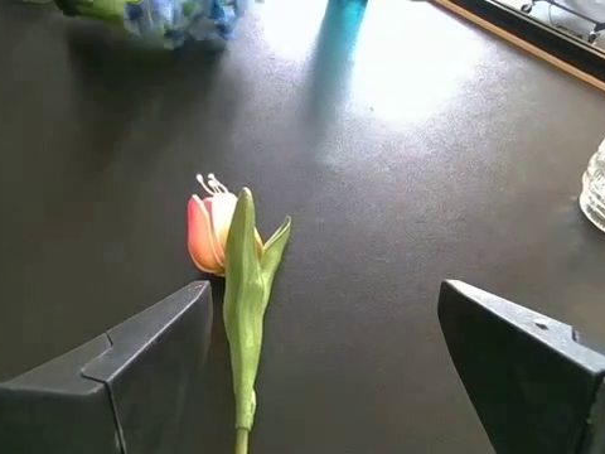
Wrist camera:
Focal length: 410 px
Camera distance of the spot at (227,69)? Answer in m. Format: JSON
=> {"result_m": 0.379}
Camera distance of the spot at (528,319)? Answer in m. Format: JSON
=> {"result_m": 0.082}
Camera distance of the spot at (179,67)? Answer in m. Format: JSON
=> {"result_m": 0.374}
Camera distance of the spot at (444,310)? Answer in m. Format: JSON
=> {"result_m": 0.106}
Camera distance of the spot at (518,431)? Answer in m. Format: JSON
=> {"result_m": 0.078}
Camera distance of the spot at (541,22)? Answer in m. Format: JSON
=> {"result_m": 0.487}
